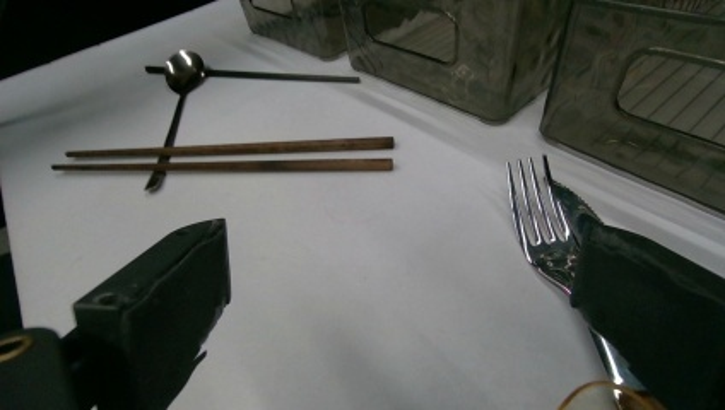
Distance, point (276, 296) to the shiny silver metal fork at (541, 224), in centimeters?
Approx. 12.8 centimeters

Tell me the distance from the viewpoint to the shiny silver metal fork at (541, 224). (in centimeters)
Approx. 17.4 centimeters

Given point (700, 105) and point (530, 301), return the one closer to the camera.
Point (530, 301)

